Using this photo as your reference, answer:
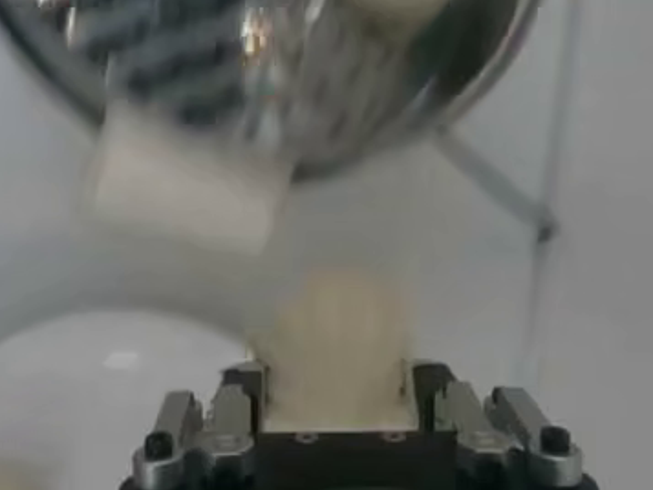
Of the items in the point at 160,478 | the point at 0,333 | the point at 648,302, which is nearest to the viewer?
the point at 160,478

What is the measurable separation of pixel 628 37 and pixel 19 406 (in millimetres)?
599

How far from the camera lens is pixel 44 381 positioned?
40.3 cm

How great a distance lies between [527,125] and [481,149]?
55 mm

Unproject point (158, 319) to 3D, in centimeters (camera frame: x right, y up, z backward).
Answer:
(-12.2, -5.3, -43.2)

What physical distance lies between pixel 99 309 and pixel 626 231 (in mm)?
431

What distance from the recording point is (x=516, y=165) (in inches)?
21.73

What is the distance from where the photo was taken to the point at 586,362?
512mm

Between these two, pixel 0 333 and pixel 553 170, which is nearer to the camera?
pixel 0 333

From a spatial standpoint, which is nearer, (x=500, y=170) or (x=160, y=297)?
(x=160, y=297)

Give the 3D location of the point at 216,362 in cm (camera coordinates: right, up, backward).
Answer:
(-8.1, -8.7, -44.5)

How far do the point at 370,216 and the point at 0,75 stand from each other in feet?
0.95

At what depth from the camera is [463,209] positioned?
531mm

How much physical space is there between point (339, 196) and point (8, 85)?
0.25 meters

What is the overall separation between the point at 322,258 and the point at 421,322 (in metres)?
0.10

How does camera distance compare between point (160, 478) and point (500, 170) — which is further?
point (500, 170)

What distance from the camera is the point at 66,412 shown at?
0.41 metres

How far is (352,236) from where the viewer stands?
1.617 ft

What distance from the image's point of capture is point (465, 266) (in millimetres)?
530

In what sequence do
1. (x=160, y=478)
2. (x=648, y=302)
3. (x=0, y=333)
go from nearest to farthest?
1. (x=160, y=478)
2. (x=0, y=333)
3. (x=648, y=302)

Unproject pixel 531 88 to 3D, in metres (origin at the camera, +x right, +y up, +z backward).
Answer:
(0.189, 0.144, -0.558)

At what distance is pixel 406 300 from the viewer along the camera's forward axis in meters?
0.51

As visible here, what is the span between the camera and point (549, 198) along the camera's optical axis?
0.56m
